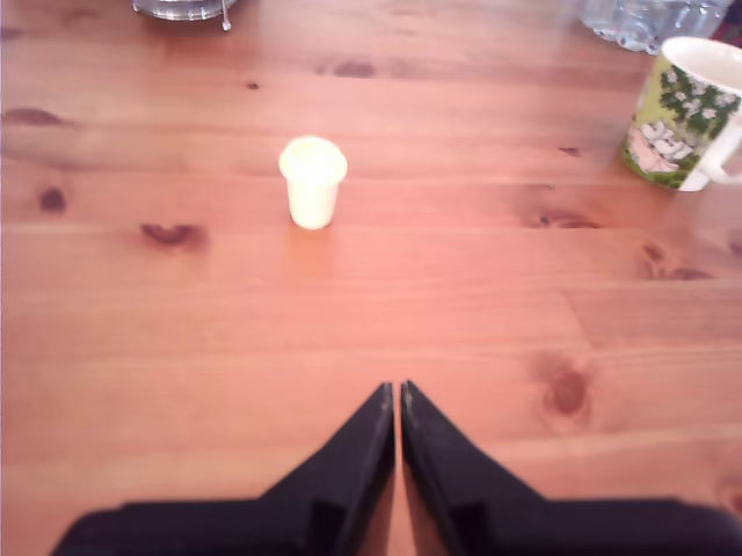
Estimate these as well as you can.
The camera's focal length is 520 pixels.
Can you estimate how wide the pod seen at 312,181 actually is, in mm? 32 mm
Please identify which of the pod seen at 312,181 and the cup seen at 685,112 is nearest the camera. the pod
How far from the pod seen at 312,181 is the cup seen at 685,112, in mm? 260 mm
The pod seen at 312,181 — real length, in mm? 50 mm
